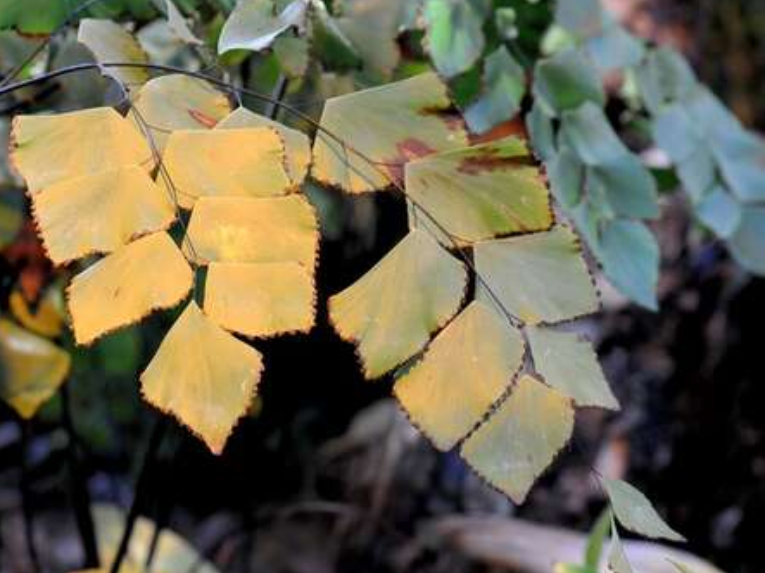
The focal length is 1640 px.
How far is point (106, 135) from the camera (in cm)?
43.9
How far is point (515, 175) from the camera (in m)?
0.456
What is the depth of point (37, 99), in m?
0.577
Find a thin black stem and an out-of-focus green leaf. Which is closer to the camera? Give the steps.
Thin black stem: at (78, 484), depth ≈ 61.2 cm
Out-of-focus green leaf: at (21, 0), depth ≈ 51.2 cm
Comparison: 51.2 < 61.2
Answer: out-of-focus green leaf
